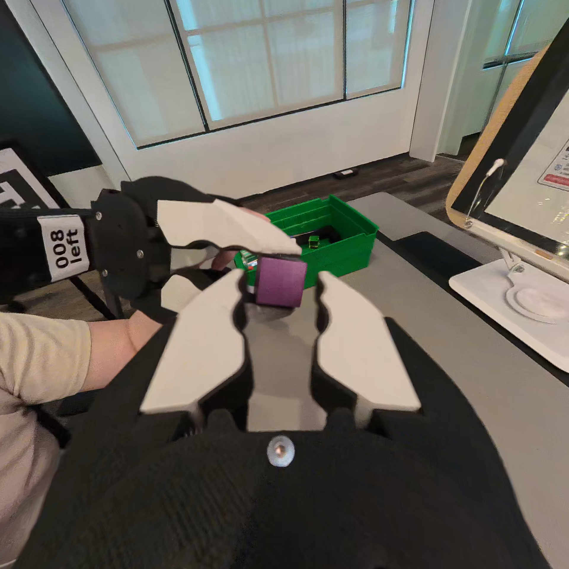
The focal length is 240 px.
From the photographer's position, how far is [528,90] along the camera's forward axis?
312 millimetres

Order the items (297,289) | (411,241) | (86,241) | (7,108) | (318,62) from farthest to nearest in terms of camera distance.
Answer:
(318,62), (7,108), (411,241), (86,241), (297,289)

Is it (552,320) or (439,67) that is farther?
(439,67)

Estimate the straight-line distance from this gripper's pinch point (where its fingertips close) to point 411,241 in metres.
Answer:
0.552

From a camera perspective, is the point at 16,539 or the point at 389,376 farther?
the point at 16,539

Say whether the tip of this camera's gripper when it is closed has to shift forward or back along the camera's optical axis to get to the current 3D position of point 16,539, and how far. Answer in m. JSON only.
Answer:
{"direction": "forward", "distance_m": 0.127}

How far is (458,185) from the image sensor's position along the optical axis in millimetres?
400

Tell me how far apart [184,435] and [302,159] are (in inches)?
123.82

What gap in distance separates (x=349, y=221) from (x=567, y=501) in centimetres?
51.3

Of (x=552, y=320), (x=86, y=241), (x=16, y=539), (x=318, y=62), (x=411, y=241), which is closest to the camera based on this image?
(x=86, y=241)

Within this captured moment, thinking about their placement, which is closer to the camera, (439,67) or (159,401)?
(159,401)

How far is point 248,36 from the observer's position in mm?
2129

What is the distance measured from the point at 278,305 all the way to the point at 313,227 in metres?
0.554

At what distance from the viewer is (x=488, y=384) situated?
0.328 metres

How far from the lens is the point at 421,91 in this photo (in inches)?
107.48

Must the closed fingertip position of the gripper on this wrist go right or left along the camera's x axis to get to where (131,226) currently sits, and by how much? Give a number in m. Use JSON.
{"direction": "left", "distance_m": 0.098}

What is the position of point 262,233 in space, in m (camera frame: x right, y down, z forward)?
(-0.012, -0.028, 0.129)

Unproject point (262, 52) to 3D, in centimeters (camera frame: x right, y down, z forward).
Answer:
(-20.5, -216.3, 222.1)

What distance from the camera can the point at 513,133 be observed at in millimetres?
329

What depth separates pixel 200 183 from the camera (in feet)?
8.624

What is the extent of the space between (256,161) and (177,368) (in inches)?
117.18

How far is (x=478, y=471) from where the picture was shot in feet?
0.165

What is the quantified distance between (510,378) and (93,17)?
10.360 feet

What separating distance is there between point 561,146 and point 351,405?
43.3 centimetres

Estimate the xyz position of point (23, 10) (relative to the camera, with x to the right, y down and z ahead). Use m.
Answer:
(-1.793, -1.880, 1.640)

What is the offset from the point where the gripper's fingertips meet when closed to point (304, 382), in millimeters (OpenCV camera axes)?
(32, 159, 227)

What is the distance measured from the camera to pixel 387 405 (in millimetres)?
63
